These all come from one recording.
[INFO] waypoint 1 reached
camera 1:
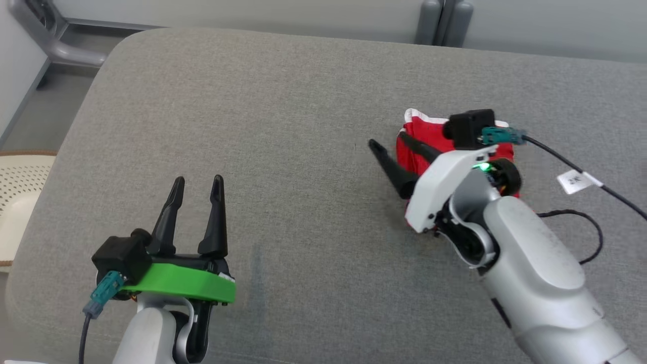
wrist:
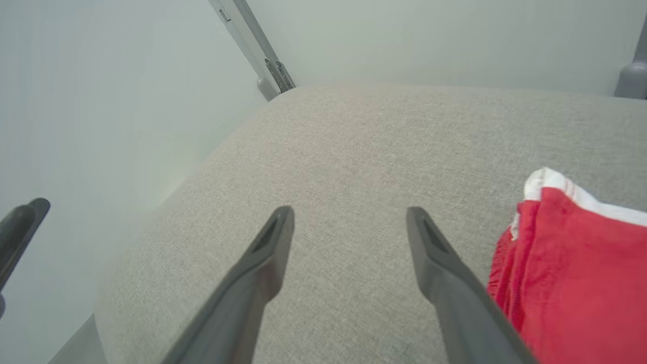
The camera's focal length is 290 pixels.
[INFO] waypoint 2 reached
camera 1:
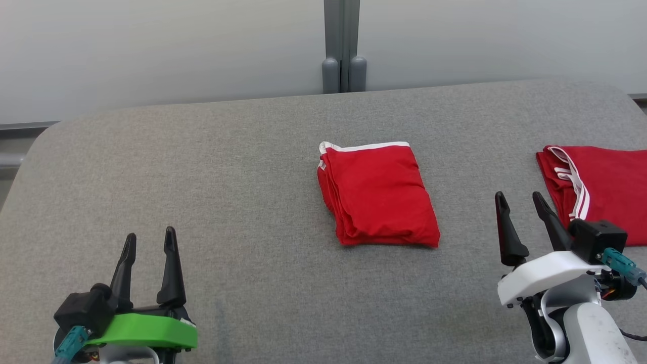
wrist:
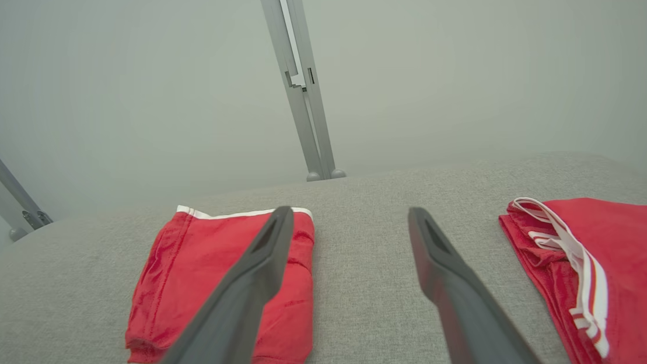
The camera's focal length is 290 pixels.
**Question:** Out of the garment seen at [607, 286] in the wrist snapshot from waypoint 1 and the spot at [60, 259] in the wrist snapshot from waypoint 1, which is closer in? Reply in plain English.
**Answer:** Of the garment seen at [607, 286] in the wrist snapshot from waypoint 1 and the spot at [60, 259] in the wrist snapshot from waypoint 1, the lower depth value goes to the garment seen at [607, 286] in the wrist snapshot from waypoint 1.

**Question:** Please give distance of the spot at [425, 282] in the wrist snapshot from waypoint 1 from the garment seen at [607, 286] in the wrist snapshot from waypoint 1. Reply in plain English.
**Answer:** In the real scene, the spot at [425, 282] in the wrist snapshot from waypoint 1 and the garment seen at [607, 286] in the wrist snapshot from waypoint 1 are separated by 103 millimeters, point to point.

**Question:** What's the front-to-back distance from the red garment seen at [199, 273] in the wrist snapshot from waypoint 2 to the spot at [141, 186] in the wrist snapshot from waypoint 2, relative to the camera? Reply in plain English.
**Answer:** The range offset of the spot at [141, 186] in the wrist snapshot from waypoint 2 beyond the red garment seen at [199, 273] in the wrist snapshot from waypoint 2 is 637 millimeters.

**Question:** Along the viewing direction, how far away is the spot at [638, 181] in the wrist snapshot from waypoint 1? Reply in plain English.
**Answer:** The distance from the camera to the spot at [638, 181] in the wrist snapshot from waypoint 1 is 181 millimeters.

